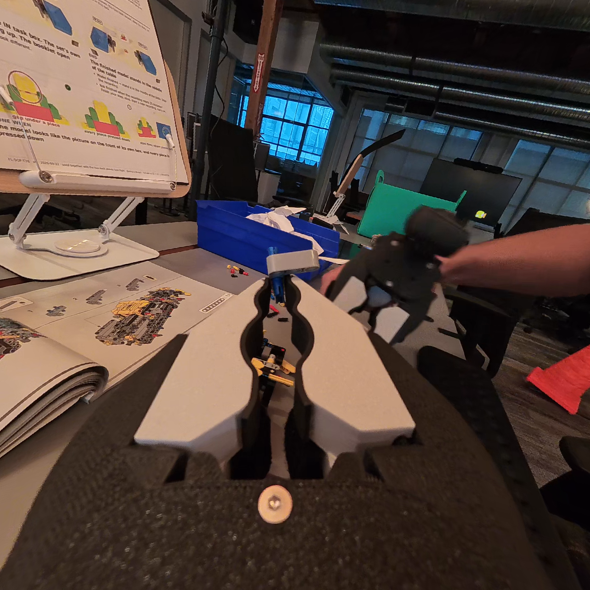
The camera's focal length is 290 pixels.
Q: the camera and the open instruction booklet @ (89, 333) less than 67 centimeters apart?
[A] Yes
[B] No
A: A
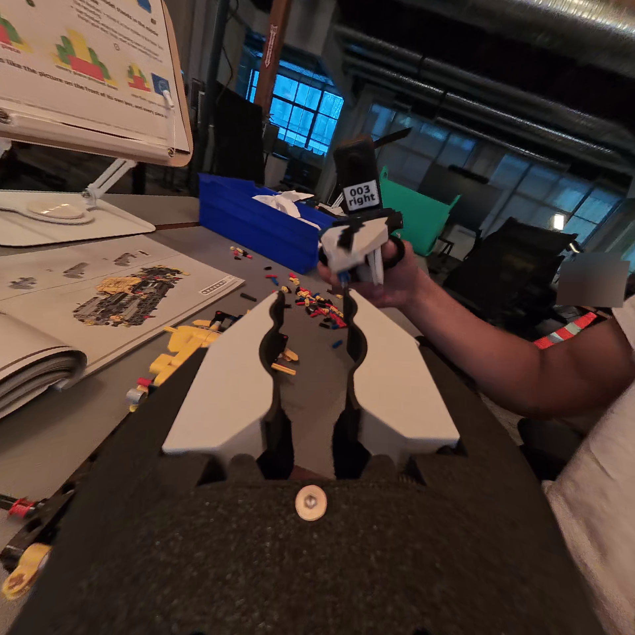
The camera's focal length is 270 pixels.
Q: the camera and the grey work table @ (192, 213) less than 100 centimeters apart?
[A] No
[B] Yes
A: B
